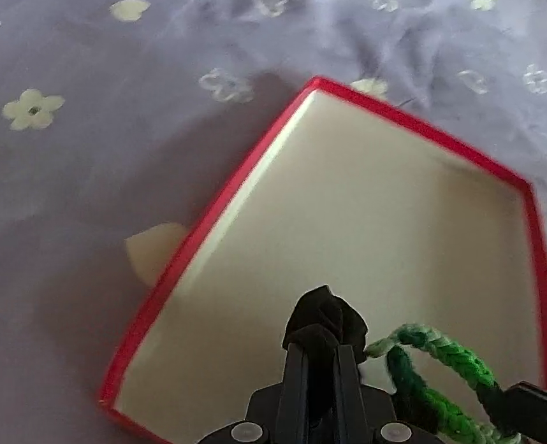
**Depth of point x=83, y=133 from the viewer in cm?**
About 22.3 centimetres

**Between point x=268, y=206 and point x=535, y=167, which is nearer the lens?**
Point x=268, y=206

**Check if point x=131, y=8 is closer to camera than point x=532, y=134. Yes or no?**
Yes

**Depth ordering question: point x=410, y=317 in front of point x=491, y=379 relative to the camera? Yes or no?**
No

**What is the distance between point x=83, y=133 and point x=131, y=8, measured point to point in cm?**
About 17.2 centimetres

